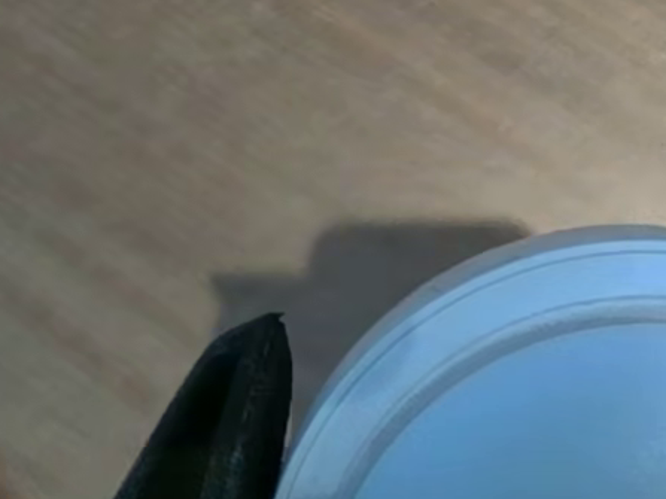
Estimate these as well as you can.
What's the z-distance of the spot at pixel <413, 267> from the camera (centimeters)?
19 cm
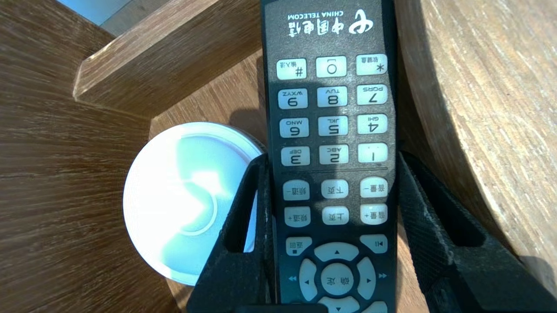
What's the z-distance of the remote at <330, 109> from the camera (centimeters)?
10 cm
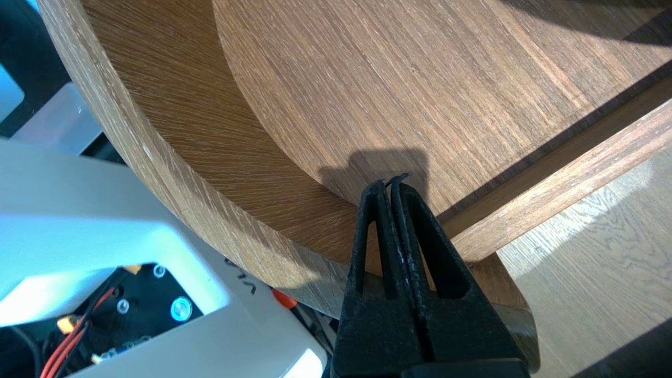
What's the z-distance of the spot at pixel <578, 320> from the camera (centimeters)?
63 cm
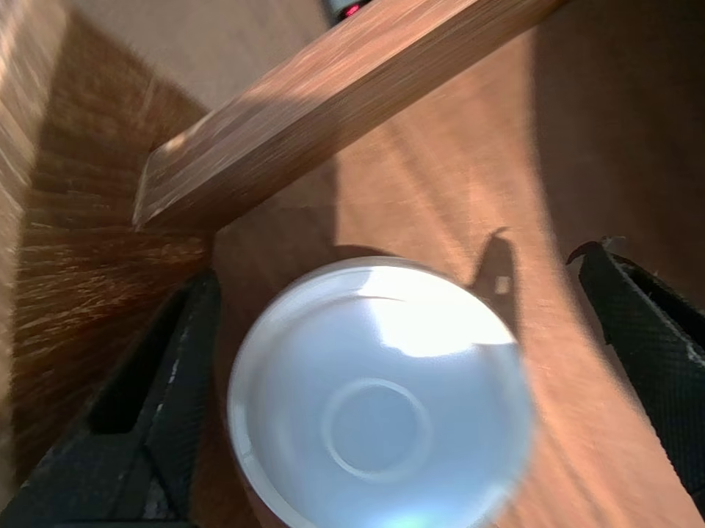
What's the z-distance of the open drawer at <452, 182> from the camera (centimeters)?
17 cm
